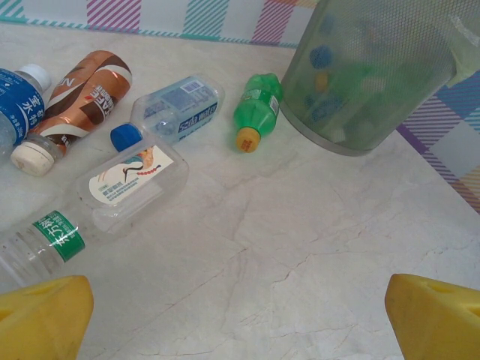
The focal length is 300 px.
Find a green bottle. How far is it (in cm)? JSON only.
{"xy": [256, 114], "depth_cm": 39.2}
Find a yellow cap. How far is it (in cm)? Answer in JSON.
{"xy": [247, 135], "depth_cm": 37.5}
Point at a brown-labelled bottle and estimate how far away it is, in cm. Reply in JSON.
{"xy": [88, 91], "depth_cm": 31.0}
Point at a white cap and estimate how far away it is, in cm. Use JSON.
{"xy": [31, 157], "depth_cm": 26.8}
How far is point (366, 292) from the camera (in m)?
0.34
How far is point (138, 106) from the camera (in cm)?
33.0
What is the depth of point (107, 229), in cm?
23.9
